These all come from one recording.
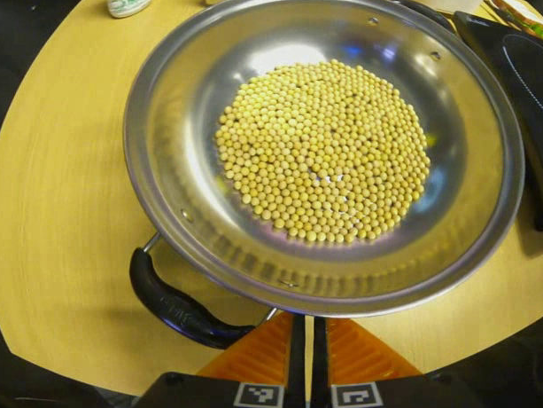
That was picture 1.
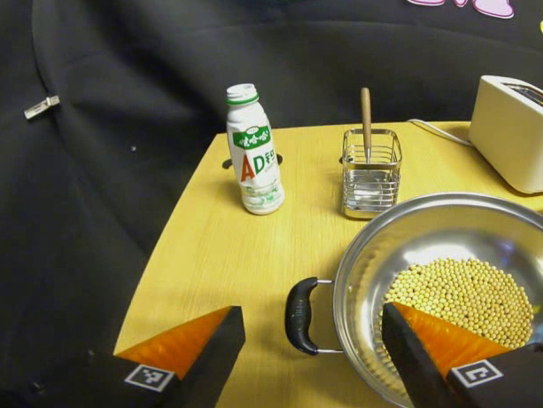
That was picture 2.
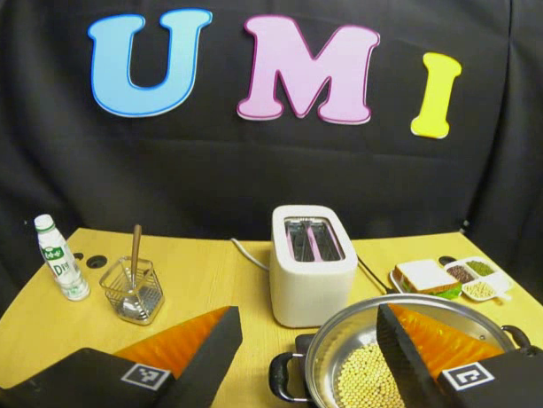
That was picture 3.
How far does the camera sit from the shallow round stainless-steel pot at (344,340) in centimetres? 32.0
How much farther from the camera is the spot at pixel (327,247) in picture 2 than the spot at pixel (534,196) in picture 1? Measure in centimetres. 13.4
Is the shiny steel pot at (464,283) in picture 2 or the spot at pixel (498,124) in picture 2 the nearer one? shiny steel pot at (464,283) in picture 2
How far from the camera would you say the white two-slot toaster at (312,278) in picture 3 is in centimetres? 39.4
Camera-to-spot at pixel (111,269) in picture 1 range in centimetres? 19.3
